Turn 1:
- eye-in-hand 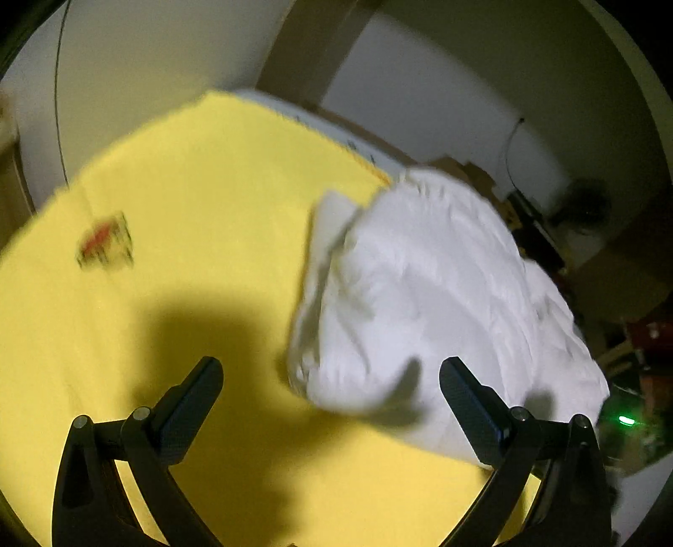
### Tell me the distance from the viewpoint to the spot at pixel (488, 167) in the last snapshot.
1.394 m

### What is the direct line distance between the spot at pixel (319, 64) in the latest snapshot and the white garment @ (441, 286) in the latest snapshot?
1.192 m

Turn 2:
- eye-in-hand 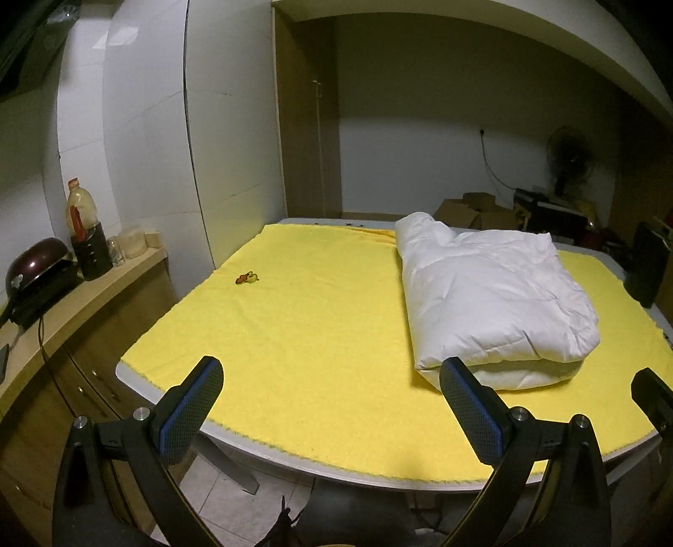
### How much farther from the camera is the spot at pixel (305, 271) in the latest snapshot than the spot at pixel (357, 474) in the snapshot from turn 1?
0.479 m

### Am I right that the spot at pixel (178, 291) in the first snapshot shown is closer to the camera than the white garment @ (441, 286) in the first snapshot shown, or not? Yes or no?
yes

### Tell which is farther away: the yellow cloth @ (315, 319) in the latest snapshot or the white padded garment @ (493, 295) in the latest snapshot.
the yellow cloth

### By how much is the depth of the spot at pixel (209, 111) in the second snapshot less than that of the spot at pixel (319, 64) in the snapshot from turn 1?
0.342 m

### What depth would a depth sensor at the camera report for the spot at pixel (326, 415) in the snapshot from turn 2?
0.302 m

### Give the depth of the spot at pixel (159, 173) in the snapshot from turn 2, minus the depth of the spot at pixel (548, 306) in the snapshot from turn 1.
0.221 m

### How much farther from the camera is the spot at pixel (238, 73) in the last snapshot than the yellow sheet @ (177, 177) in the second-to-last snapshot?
0.355 m

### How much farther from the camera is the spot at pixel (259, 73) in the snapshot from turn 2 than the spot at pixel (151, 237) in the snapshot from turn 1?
0.491 m

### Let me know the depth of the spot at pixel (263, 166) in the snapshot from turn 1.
0.270 m

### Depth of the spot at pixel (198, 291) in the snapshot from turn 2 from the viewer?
0.571 m

